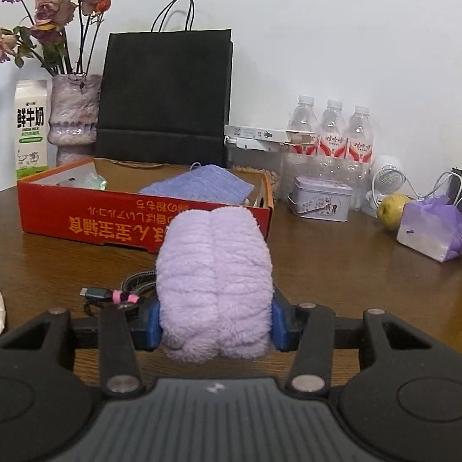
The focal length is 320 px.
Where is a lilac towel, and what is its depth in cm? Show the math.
Location: (215, 267)
Edge pixels: (156, 288), (271, 279)
Size in pixels = sqrt((271 - 156)^2 + (288 - 279)^2) = 115 px
Real size: about 4.4 cm
Depth = focal length * real size / size in pixels = 320 * 4.4 / 115 = 12.2 cm
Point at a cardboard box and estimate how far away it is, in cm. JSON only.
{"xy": [111, 215], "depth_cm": 34.8}
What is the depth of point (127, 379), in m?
0.06
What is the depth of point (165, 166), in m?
0.56
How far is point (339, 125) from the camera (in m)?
0.60
